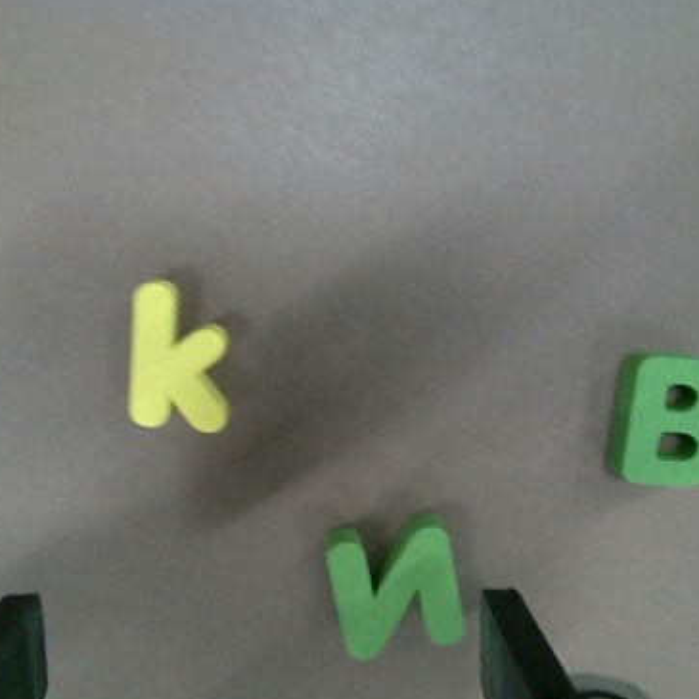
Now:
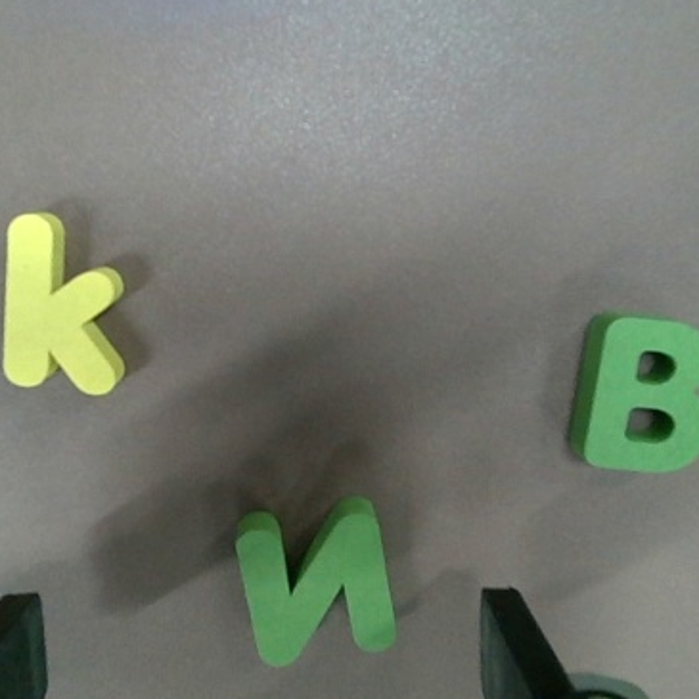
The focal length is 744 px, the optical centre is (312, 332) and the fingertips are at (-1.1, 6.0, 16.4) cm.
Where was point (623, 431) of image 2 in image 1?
[654, 452]
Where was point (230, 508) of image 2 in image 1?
[320, 525]
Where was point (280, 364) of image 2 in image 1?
[361, 402]
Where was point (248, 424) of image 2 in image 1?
[334, 452]
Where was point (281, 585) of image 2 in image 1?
[365, 590]
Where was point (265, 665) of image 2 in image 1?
[352, 659]
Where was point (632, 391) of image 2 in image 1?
[662, 418]
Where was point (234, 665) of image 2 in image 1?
[323, 660]
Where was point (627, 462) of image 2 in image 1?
[658, 478]
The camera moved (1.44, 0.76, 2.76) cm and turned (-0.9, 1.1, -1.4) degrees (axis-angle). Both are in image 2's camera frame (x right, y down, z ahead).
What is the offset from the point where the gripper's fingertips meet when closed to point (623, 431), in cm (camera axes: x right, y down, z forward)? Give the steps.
Match in image 1: (654, 452)
Lens distortion: small
With the camera's turn undone = (654, 452) rotated by (0.9, -1.1, 1.4) degrees = (633, 447)
Disparity in y = 447 - 431 = 16 px
Pixels from centre = 447 - 332 = 115 px
Depth = (focal length * move down - pixels from centre * move ahead) / disparity = (744 * 0.76 - 115 * 2.76) / 16 = (565.44 - 317.4) / 16 = 248.04 / 16 = 15.5 cm
Right of the camera = (x - centre x) * depth / focal length = (623 - 312) * 15.5 / 744 = 6.5 cm
Down from the camera = (y - centre y) * depth / focal length = (431 - 332) * 15.5 / 744 = 2.1 cm
From the fingertips = (right, down, depth) - fingertips = (6.5, 2.1, 15.5) - (-1.1, 6.0, 16.4) = (7.6, -3.9, -0.9) cm
Would closing now pinch that exact spot? no
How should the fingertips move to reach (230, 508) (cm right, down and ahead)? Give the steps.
Match in image 1: (320, 525)
Lens distortion: small
With the camera's turn undone = (320, 525) rotated by (0.9, -1.1, 1.4) degrees = (301, 513)
Disparity in x = 301 - 230 = 71 px
Pixels from centre = 301 - 312 = -11 px
Depth = (focal length * move right - pixels from centre * move ahead) / disparity = (744 * 1.44 - (-11) * 2.76) / 71 = (1071.36 - (-30.36)) / 71 = 1101.72 / 71 = 15.5 cm
Right of the camera = (x - centre x) * depth / focal length = (230 - 312) * 15.5 / 744 = -1.7 cm
Down from the camera = (y - centre y) * depth / focal length = (508 - 332) * 15.5 / 744 = 3.7 cm
From the fingertips = (right, down, depth) - fingertips = (-1.7, 3.7, 15.5) - (-1.1, 6.0, 16.4) = (-0.6, -2.3, -0.9) cm
Would closing now pinch that exact spot? no
